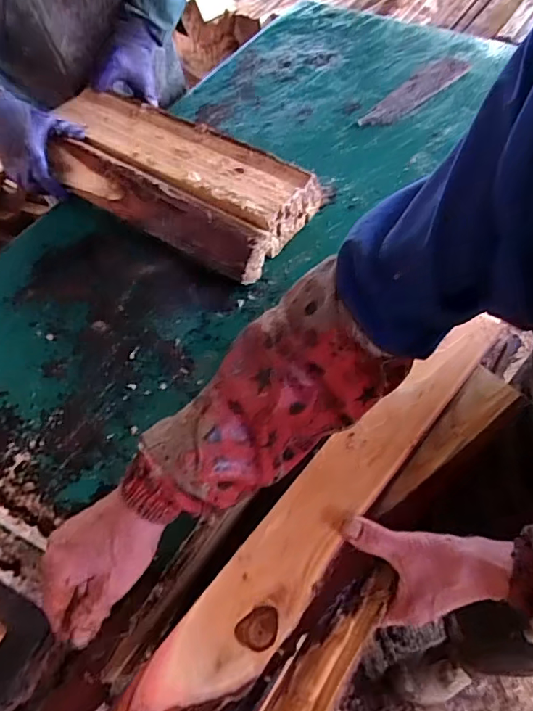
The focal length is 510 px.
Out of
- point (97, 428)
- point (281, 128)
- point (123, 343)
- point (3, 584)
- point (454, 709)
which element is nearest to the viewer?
point (3, 584)

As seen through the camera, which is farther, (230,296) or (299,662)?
(230,296)

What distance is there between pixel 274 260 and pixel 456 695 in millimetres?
1003

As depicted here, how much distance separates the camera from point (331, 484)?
46.3 cm

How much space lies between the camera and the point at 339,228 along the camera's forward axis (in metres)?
0.74

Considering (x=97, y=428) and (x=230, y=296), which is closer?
(x=97, y=428)

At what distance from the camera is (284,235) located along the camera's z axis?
71.5 cm

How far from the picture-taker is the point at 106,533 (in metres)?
0.39

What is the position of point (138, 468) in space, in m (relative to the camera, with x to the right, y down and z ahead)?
(-0.095, 0.084, 0.390)

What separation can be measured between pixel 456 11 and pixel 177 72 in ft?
2.62

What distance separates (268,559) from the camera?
16.87 inches

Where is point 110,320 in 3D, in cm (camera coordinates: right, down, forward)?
(-20.4, -4.6, 68.0)

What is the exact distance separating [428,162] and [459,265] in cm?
53.7

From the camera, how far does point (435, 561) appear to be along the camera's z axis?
416mm

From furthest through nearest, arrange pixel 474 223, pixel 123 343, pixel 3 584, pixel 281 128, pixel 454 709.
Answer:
pixel 454 709 > pixel 281 128 > pixel 123 343 > pixel 3 584 > pixel 474 223

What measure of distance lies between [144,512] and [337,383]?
0.563 feet

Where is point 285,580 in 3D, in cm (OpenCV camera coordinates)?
(1.6, 18.3, 42.0)

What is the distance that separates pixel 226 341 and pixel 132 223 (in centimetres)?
24.6

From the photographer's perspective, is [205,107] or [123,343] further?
[205,107]

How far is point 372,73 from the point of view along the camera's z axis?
3.183 feet

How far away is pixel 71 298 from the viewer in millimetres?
707

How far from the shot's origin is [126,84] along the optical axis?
2.876 feet

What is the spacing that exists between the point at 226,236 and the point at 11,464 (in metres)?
0.37
